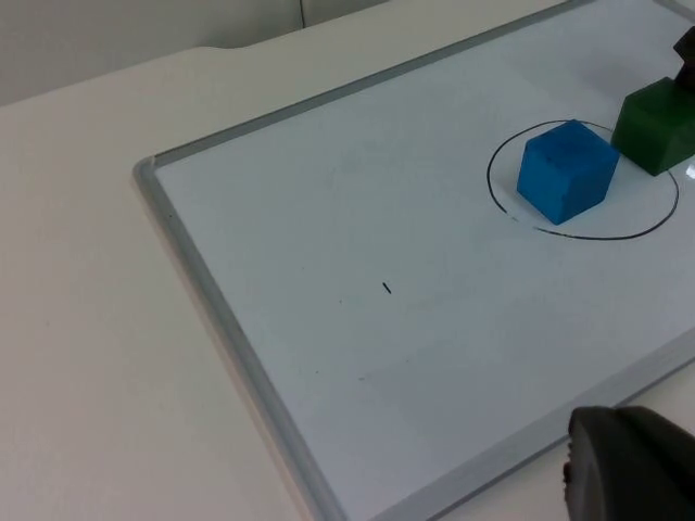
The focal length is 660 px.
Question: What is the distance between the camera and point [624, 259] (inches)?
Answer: 19.4 in.

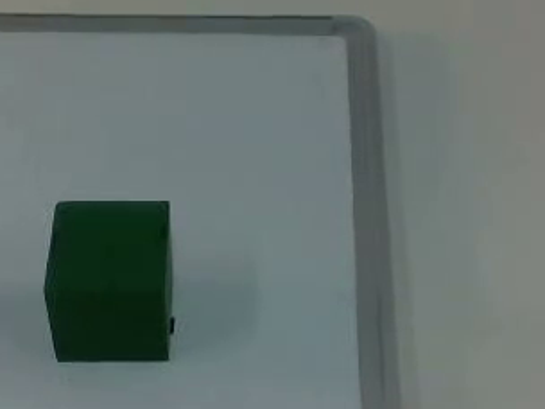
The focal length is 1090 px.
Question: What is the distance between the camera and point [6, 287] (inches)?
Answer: 19.6 in.

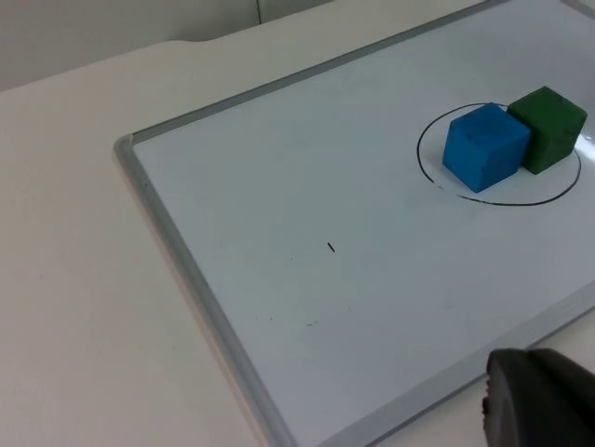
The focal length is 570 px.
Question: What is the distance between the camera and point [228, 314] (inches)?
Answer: 17.7 in.

